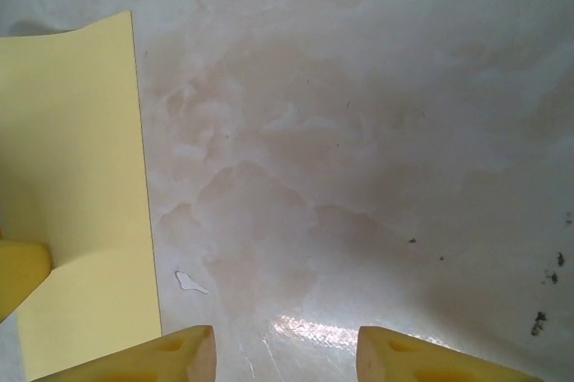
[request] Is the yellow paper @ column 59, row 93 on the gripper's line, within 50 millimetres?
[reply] No.
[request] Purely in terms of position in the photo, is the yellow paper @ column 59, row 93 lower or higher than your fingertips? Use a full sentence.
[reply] The yellow paper @ column 59, row 93 is higher in the photo.
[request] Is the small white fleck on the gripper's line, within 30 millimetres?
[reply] No.
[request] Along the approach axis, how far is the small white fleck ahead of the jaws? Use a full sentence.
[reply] Along the tool axis, the small white fleck sits beyond the tool tip by 54 millimetres.
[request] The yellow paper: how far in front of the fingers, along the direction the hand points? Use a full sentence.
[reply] Looking down the gripper's axis, the fingertips are behind the yellow paper by 115 millimetres.
